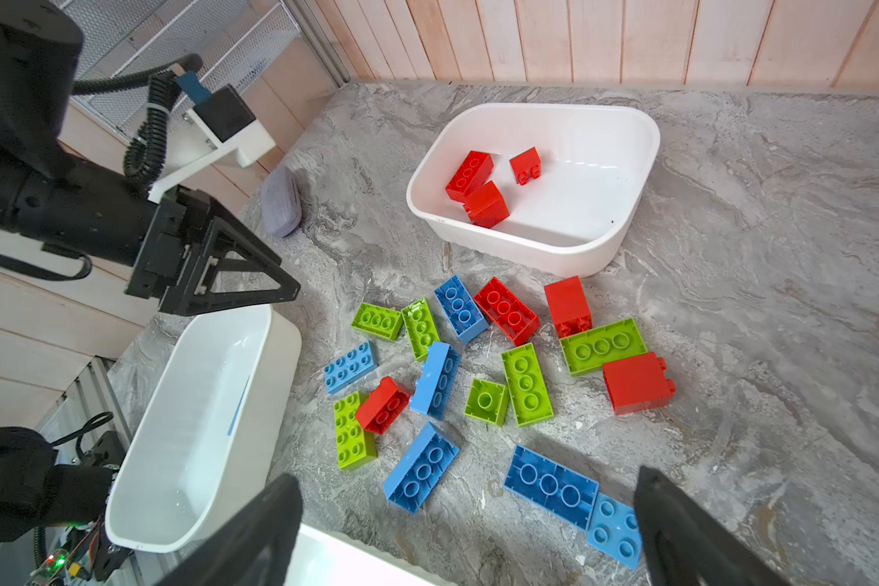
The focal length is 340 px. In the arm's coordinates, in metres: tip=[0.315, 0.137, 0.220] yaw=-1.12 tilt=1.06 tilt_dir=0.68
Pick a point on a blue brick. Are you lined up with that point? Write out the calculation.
Blue brick: at (410, 484)
Spot straight below the gripper: (556, 506)
Error right in the picture ≈ -0.117 m
Error up in the picture ≈ 0.017 m
Picture right, in the arm's axes = (cos(yaw), sin(yaw)) = (cos(-1.12), sin(-1.12)) = (0.436, -0.900)
Picture up, in the arm's axes = (-sin(yaw), cos(yaw)) = (0.900, 0.436)
Move = error right × picture right + error up × picture up = -0.117 × (0.436, -0.900) + 0.017 × (0.900, 0.436) = (-0.036, 0.113) m
Target = tip + move = (0.315, 0.137) + (-0.036, 0.113) = (0.279, 0.250) m
Length of the move = √((-0.036)² + 0.113²) = 0.119 m
Lined up (within 0.02 m)? 0.119 ≥ 0.02, so no
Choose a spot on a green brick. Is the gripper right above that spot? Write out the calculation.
Green brick: at (524, 376)
Spot straight below the gripper: (556, 506)
Error right in the picture ≈ -0.015 m
Error up in the picture ≈ 0.095 m
Picture right, in the arm's axes = (cos(yaw), sin(yaw)) = (cos(-1.12), sin(-1.12)) = (0.436, -0.900)
Picture up, in the arm's axes = (-sin(yaw), cos(yaw)) = (0.900, 0.436)
Move = error right × picture right + error up × picture up = -0.015 × (0.436, -0.900) + 0.095 × (0.900, 0.436) = (0.079, 0.055) m
Target = tip + move = (0.315, 0.137) + (0.079, 0.055) = (0.394, 0.192) m
Length of the move = √(0.079² + 0.055²) = 0.096 m
Lined up (within 0.02 m)? 0.096 ≥ 0.02, so no
